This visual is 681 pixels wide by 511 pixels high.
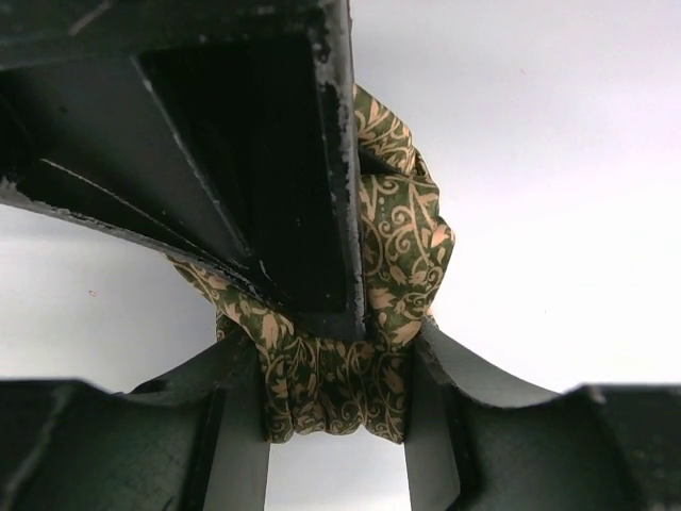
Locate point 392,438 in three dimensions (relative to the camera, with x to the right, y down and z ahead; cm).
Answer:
(1.4, 5.2, 11.9)

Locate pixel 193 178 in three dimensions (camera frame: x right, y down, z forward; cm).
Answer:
(-2.6, -1.4, 7.2)

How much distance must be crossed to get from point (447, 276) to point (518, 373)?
0.050 metres

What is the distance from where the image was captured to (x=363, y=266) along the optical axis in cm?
10.2

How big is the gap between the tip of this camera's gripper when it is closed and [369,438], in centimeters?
5.9

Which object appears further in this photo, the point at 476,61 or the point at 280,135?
the point at 476,61

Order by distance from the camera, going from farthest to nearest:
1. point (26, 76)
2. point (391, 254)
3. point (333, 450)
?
point (333, 450), point (391, 254), point (26, 76)

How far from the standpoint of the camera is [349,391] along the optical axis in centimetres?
12.3

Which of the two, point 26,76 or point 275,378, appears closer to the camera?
point 26,76

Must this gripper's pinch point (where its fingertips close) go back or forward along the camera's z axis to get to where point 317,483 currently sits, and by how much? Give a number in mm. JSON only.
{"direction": "forward", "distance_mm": 23}

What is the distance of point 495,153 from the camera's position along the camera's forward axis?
14.6 centimetres

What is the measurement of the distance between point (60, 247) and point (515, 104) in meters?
0.170

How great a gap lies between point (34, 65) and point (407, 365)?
0.306 ft

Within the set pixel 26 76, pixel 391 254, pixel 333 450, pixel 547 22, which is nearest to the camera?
pixel 26 76

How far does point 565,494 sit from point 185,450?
46 mm

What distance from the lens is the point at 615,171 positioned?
148 mm

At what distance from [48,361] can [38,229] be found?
51mm

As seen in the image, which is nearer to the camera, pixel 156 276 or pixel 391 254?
pixel 391 254

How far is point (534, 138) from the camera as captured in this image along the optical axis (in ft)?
0.476

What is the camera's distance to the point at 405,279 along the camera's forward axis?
0.102 metres

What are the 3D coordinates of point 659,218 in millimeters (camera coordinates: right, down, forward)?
(116, -15, 152)

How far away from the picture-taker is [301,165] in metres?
0.068

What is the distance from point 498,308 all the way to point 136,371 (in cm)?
14.1

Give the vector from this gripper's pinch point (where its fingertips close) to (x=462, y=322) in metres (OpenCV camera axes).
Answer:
(0.047, 0.006, 0.009)

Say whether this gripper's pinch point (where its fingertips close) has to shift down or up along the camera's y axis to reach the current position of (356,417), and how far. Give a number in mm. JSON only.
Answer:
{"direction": "down", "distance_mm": 31}

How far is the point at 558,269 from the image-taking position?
0.508 ft

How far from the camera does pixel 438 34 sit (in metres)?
0.138
